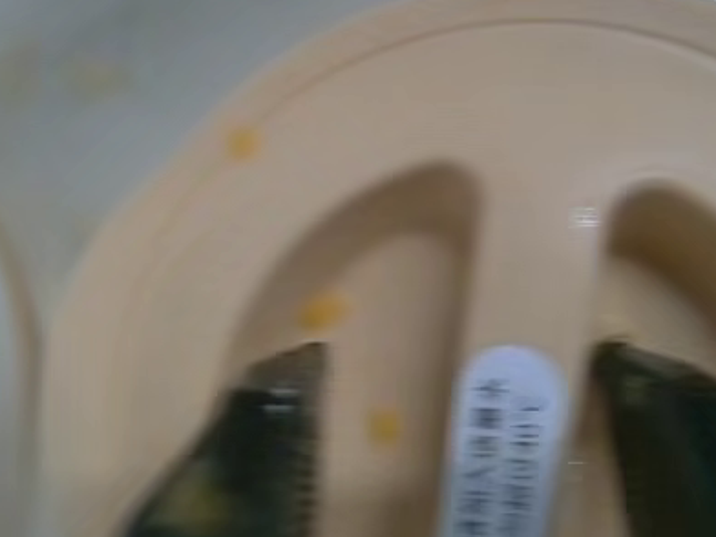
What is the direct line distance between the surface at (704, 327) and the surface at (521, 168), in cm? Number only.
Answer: 3.8
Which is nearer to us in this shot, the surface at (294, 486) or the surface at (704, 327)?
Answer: surface at (294, 486)
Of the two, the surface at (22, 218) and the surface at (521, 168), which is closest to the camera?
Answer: surface at (521, 168)
